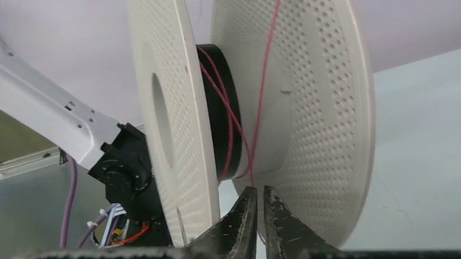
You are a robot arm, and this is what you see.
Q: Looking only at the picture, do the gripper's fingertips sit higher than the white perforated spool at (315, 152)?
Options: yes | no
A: no
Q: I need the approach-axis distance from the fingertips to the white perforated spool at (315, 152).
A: 0.012 m.
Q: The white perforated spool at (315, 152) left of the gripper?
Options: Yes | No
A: No
